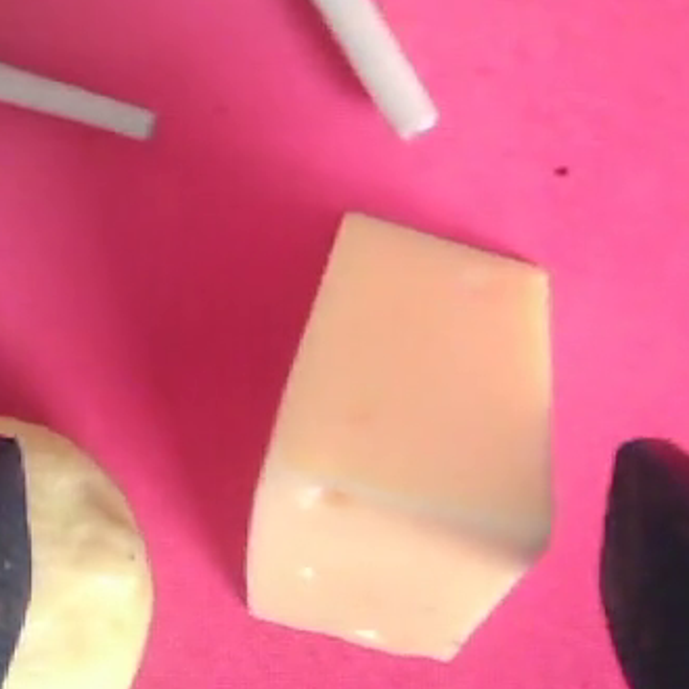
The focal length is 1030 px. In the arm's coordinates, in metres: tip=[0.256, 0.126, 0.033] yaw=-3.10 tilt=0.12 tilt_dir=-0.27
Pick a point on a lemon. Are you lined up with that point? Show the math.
Lemon: at (84, 587)
Going straight down, the gripper lands at: (326, 509)
Error right in the image ≈ -0.033 m
Error up in the image ≈ -0.021 m
Image right, in the arm's axes = (cos(yaw), sin(yaw)) = (cos(-3.10), sin(-3.10)) = (-0.999, -0.042)
Image up, in the arm's axes = (-sin(yaw), cos(yaw)) = (0.042, -0.999)
Move = error right · image right + error up · image up = -0.033 · (-0.999, -0.042) + (-0.021) · (0.042, -0.999) = (0.032, 0.022) m
Goal = tip + move = (0.256, 0.126) + (0.032, 0.022) = (0.288, 0.148) m
Distance to move = √(0.032² + 0.022²) = 0.039 m
Lined up (within 0.02 m)? 0.039 ≥ 0.02, so no
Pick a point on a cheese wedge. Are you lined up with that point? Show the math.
Cheese wedge: at (411, 421)
Going straight down, the gripper lands at: (326, 509)
Error right in the image ≈ 0.009 m
Error up in the image ≈ 0.009 m
Image right, in the arm's axes = (cos(yaw), sin(yaw)) = (cos(-3.10), sin(-3.10)) = (-0.999, -0.042)
Image up, in the arm's axes = (-sin(yaw), cos(yaw)) = (0.042, -0.999)
Move = error right · image right + error up · image up = 0.009 · (-0.999, -0.042) + 0.009 · (0.042, -0.999) = (-0.009, -0.009) m
Goal = tip + move = (0.256, 0.126) + (-0.009, -0.009) = (0.247, 0.117) m
Distance to move = √((-0.009)² + (-0.009)²) = 0.013 m
Lined up (within 0.02 m)? 0.013 < 0.02, so yes
